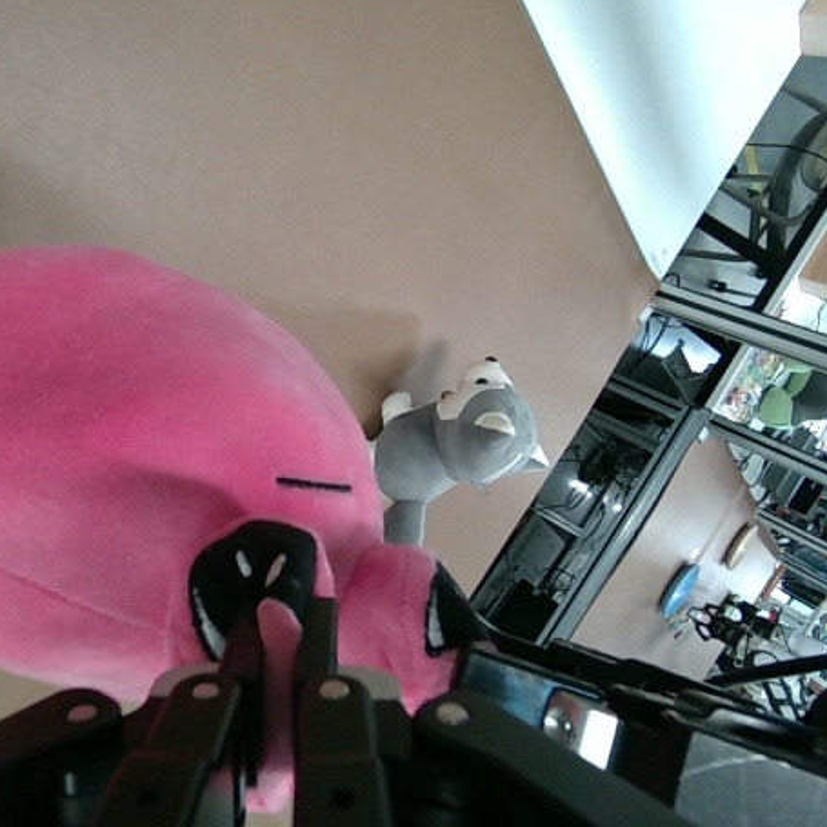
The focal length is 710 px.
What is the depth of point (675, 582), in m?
2.164
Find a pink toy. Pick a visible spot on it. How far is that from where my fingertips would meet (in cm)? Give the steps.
Where the fingertips would meet: at (286, 664), depth ≈ 16.4 cm
Pink toy: at (53, 444), depth ≈ 18.2 cm
Forward = object depth - fingertip depth = 18.2 - 16.4 = 1.8 cm
Right of the fingertips ≈ -6.1 cm
Down from the fingertips ≈ -5.0 cm
Distance = sqrt(forward^2 + right^2 + down^2) = sqrt(1.8^2 + (-6.1)^2 + (-5.0)^2) = 8.1 cm
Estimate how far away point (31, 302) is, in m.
0.196
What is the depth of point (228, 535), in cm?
17.6
